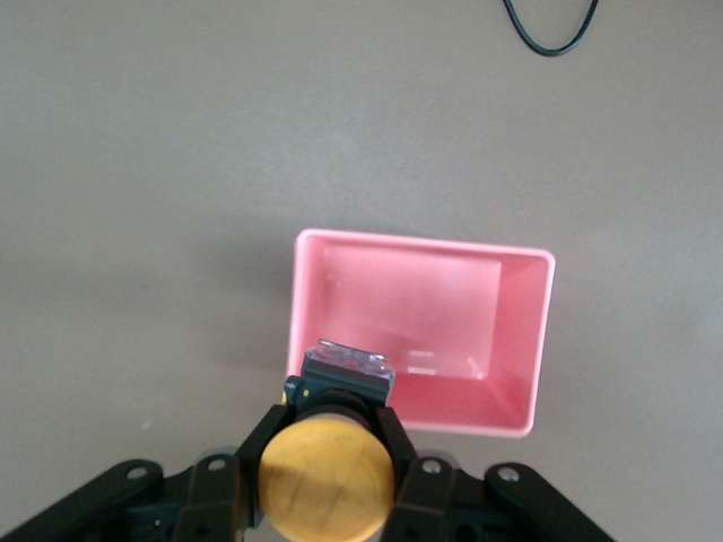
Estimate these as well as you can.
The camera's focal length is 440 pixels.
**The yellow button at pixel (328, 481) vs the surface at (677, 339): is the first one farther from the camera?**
Nope

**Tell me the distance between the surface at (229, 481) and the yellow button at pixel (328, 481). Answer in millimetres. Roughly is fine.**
27 mm

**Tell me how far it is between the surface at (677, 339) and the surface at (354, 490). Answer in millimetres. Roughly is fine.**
306 mm

